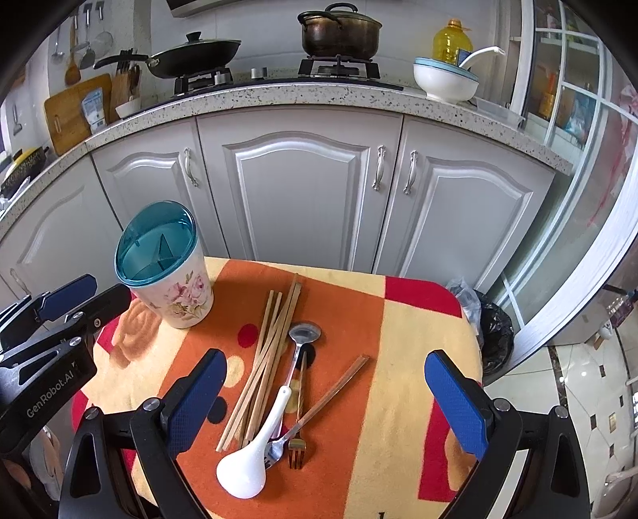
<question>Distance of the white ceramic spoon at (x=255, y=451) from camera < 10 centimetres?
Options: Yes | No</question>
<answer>No</answer>
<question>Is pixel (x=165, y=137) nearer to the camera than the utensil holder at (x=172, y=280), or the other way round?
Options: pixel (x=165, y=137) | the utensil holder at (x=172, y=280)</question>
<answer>the utensil holder at (x=172, y=280)</answer>
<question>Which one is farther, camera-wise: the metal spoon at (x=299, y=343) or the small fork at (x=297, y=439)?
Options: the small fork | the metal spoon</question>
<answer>the metal spoon</answer>
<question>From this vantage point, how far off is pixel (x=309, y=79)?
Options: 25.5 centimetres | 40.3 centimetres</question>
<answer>40.3 centimetres</answer>
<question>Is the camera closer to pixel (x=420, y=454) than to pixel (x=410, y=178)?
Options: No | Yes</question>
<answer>Yes</answer>
